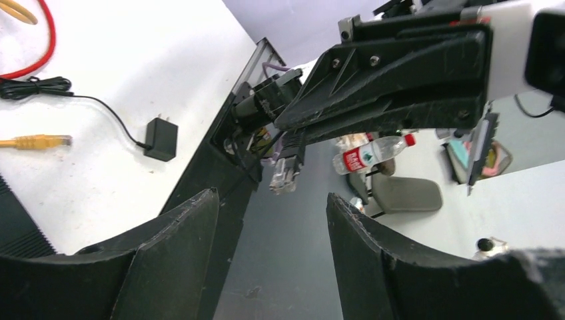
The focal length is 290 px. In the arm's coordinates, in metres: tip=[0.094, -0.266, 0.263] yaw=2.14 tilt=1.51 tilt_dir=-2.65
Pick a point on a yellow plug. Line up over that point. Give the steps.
Yellow plug: pixel (40, 141)
Going straight down, the gripper lands at: (270, 196)
Offset right in the image ≈ -0.075 m
Offset up in the image ≈ 0.102 m
Image right, in the arm's axes = (cos(yaw), sin(yaw)) = (cos(2.14), sin(2.14)) = (-0.539, 0.842)
Image up, in the arm's axes = (-sin(yaw), cos(yaw)) = (-0.842, -0.539)
Move = offset right · image right + offset up · image up = -0.075 · (-0.539, 0.842) + 0.102 · (-0.842, -0.539) = (-0.045, -0.118) m
Target = tip + move = (0.094, -0.266) + (-0.045, -0.118) = (0.049, -0.384) m
Distance to move = √((-0.045)² + (-0.118)²) = 0.126 m
Lined up to begin with (within 0.02 m)? 0.126 ≥ 0.02, so no
